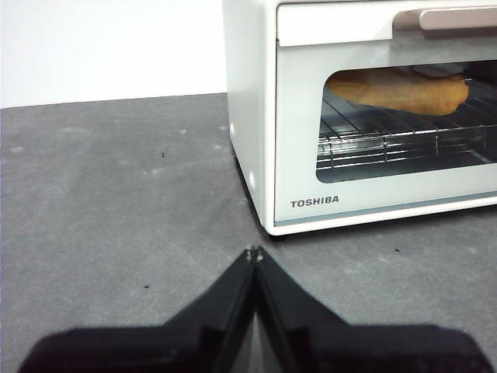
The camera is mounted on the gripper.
Q: What is the depth gap between the gripper fingertips and the handle at <470, 21>, along the approach direction only in centimeters? Answer in JSON.
A: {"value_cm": 11.7}
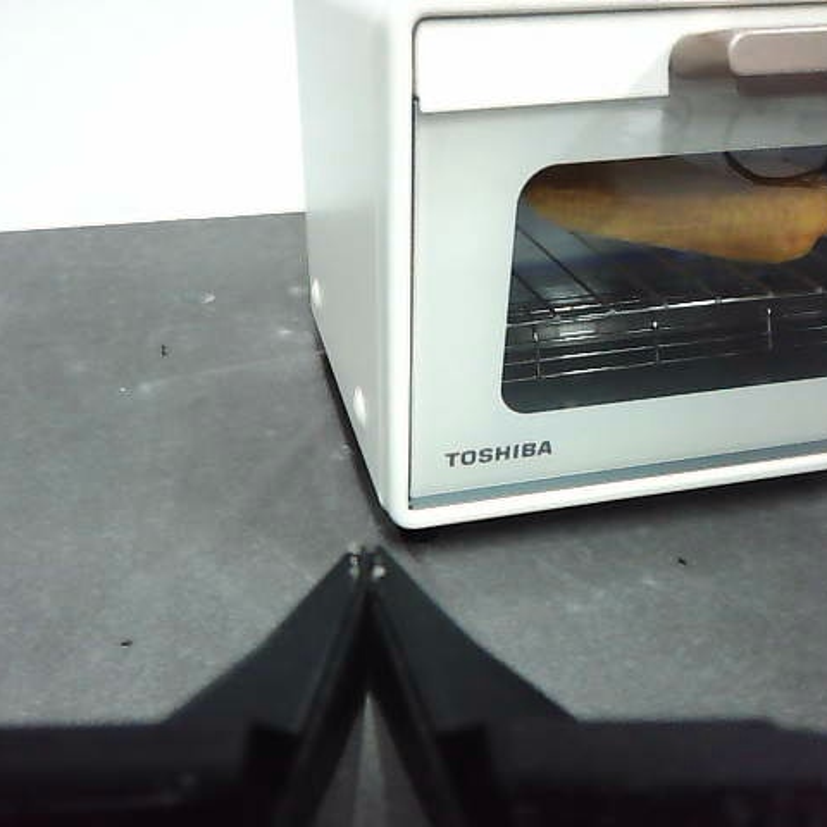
Q: What is the depth gap between the gripper fingertips and the handle at <810, 55>, along the approach direction only in centimeters? Answer in JSON.
A: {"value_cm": 11.6}
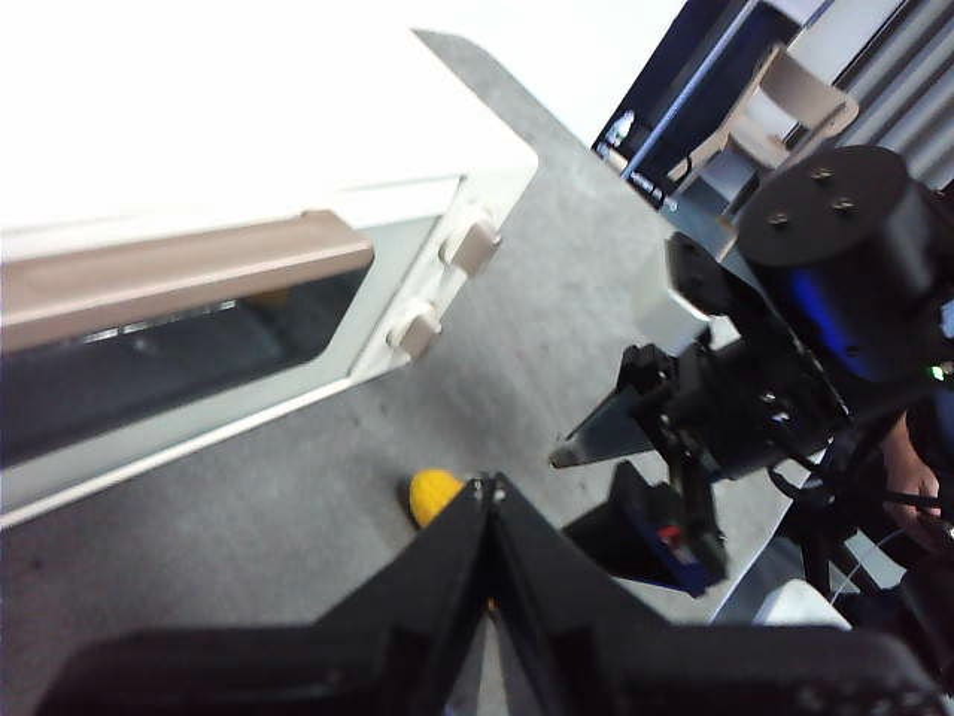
Q: What is the depth gap between the gripper fingertips and the handle at <61, 297>, along the approach direction only in centimeters? Answer in JSON.
A: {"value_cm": 7.2}
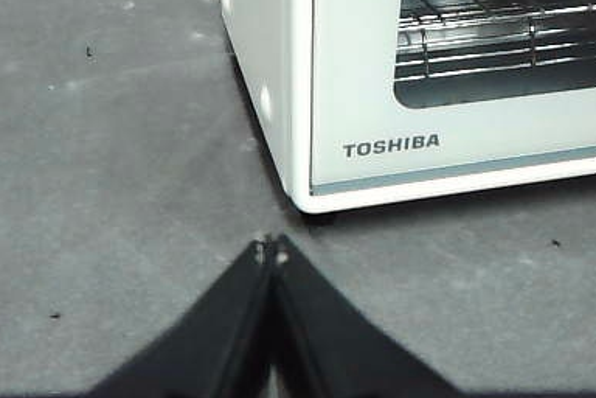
Q: What is the depth gap between the gripper fingertips and the oven at <402, 52>, along the approach direction only in centimeters? Answer in JSON.
A: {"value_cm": 15.5}
